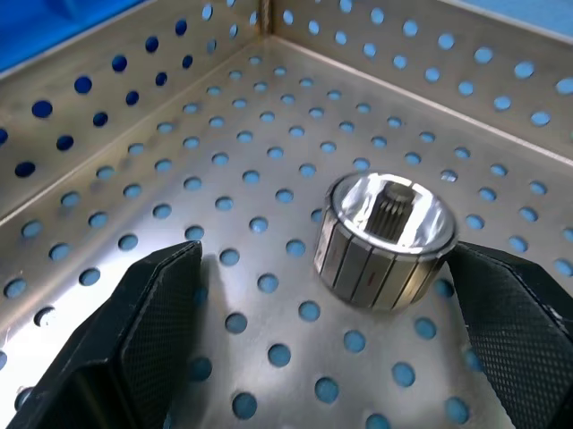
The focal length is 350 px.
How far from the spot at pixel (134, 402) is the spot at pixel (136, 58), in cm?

11.3

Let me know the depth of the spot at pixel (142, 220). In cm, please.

11.5

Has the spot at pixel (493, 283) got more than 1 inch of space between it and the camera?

yes

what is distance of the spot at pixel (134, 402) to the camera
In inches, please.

2.4

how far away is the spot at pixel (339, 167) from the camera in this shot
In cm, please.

12.9

